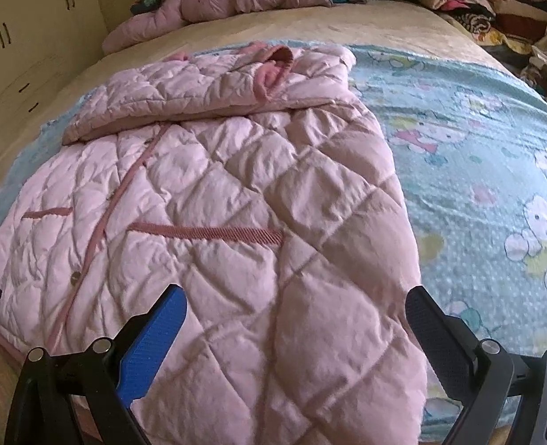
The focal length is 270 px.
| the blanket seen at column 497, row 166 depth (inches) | 9.0 |
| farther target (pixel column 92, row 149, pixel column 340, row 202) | pixel column 92, row 149 |
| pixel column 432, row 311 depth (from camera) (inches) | 3.2 |
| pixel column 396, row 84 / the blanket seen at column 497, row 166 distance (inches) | 9.2 |
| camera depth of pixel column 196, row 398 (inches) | 4.7 |
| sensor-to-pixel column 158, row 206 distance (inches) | 9.1 |
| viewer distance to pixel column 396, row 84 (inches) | 14.9 |
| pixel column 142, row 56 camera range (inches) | 35.2 |
